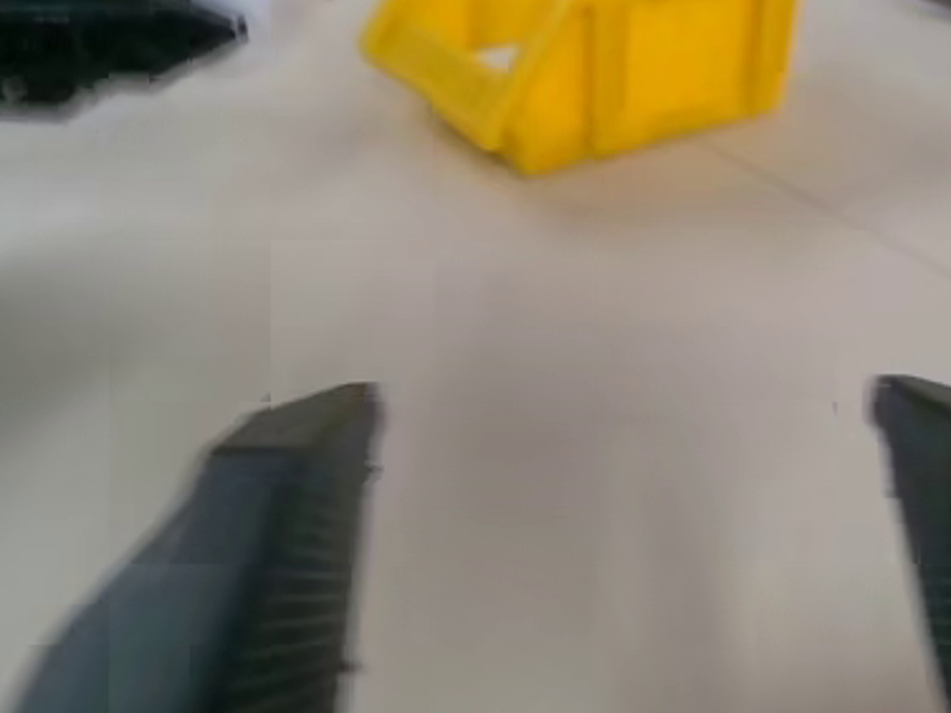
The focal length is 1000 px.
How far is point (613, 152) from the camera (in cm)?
44.9
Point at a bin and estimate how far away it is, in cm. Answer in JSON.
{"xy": [570, 34], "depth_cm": 39.8}
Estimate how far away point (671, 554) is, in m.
0.263
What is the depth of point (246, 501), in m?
0.070
